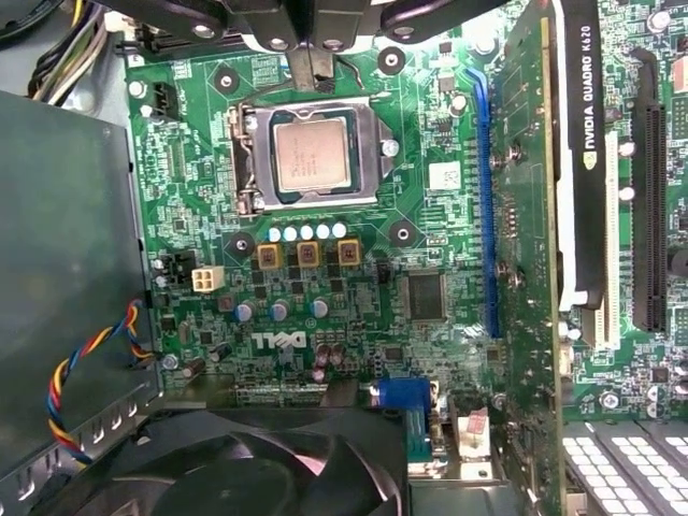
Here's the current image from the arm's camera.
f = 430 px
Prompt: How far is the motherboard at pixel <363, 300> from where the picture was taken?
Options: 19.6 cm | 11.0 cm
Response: 19.6 cm

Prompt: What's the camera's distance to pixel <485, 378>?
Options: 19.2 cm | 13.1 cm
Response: 19.2 cm

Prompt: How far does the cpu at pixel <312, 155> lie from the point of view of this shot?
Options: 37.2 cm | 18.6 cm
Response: 18.6 cm

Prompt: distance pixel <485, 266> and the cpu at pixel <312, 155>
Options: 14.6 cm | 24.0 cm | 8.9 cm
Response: 8.9 cm

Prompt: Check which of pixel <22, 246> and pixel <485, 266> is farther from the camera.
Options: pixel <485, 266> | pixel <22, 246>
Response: pixel <485, 266>

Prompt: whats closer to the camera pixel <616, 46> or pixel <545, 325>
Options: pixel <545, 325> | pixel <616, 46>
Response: pixel <545, 325>

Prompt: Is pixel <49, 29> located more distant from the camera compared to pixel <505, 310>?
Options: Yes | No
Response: Yes

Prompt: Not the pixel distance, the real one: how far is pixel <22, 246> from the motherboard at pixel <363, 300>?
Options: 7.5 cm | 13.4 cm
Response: 13.4 cm

